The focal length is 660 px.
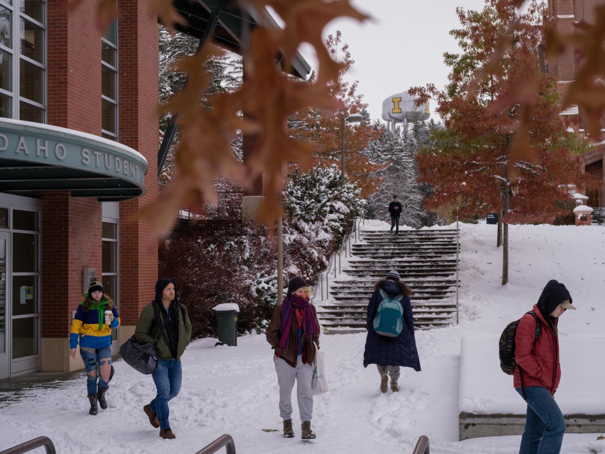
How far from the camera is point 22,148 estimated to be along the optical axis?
915 cm

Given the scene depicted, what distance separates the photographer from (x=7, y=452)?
3968mm

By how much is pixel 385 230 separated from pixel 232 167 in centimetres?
2851

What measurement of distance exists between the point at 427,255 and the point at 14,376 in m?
15.9

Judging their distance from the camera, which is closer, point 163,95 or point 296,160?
point 296,160

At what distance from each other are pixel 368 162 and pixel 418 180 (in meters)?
11.3

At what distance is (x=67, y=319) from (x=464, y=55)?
15262 mm

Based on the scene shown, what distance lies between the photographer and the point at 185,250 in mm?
19181

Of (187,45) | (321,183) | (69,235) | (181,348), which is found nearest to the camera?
(181,348)

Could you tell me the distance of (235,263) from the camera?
19609 mm

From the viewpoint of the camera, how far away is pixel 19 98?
11801 mm

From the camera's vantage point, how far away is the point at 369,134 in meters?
33.1

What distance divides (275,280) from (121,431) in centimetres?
1090

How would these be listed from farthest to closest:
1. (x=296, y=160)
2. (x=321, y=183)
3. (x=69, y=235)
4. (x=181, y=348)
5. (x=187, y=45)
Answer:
(x=187, y=45) → (x=321, y=183) → (x=69, y=235) → (x=181, y=348) → (x=296, y=160)

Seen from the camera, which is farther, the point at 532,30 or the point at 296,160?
the point at 532,30

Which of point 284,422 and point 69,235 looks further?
point 69,235

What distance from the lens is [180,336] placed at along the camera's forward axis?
25.4ft

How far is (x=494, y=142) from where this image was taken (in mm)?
20253

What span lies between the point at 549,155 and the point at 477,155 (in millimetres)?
2148

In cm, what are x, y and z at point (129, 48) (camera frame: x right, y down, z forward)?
(-415, -428, 1587)

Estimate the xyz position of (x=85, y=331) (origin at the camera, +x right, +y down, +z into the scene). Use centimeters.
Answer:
(-294, 141, 899)

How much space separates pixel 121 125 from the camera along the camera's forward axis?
52.2 feet

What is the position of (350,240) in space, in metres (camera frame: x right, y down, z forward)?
(1.97, 0.54, 26.77)
